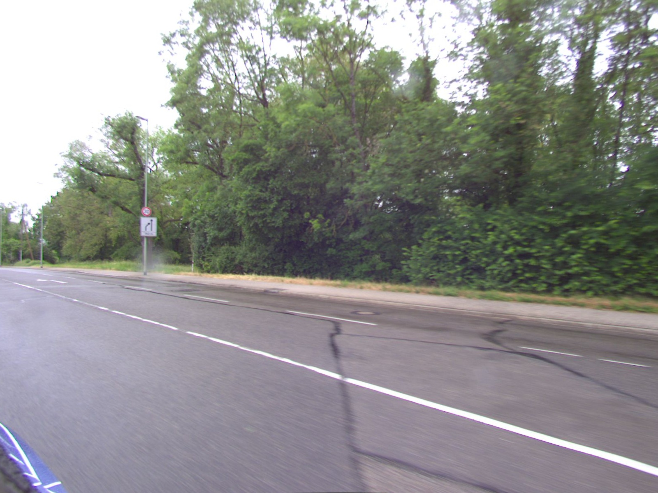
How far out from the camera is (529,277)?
12673mm

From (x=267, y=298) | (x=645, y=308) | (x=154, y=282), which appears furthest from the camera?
(x=154, y=282)

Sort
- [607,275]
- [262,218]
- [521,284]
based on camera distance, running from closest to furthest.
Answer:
[607,275] → [521,284] → [262,218]

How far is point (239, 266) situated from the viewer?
26.0 metres

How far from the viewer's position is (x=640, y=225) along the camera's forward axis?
10748 millimetres

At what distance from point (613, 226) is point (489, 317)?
4465 mm

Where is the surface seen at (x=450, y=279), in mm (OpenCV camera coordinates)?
(4649, 1205, 15480)

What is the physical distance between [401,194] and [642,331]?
372 inches

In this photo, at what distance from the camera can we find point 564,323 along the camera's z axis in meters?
8.89

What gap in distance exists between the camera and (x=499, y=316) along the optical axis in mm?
9940

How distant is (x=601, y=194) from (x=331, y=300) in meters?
9.15

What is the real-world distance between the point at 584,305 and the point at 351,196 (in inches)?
506

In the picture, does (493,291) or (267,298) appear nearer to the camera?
(493,291)

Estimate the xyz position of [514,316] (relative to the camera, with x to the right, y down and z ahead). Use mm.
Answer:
(4440, 1630, 9680)

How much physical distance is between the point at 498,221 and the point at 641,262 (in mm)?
4018

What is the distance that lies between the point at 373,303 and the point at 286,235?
34.8 ft

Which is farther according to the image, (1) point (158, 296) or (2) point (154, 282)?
(2) point (154, 282)

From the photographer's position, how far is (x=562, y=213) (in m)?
11.7

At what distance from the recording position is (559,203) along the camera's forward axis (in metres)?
12.0

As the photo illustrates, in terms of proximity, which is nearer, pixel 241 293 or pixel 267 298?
pixel 267 298

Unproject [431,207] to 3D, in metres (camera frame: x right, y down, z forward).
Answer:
(4.18, -1.55, 16.54)

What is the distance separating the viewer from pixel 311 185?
918 inches

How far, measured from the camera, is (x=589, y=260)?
11461 mm
